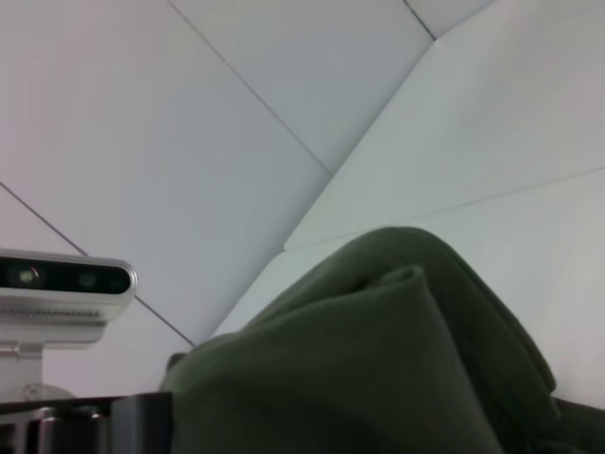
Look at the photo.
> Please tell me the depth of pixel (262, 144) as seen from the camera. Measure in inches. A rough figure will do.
39 in.
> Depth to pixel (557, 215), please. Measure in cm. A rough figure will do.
45 cm.
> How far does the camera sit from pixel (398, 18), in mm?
1169 mm.
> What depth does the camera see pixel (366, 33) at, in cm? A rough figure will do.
113 cm.
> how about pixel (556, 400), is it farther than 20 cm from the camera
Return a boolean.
True
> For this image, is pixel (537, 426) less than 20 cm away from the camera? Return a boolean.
False
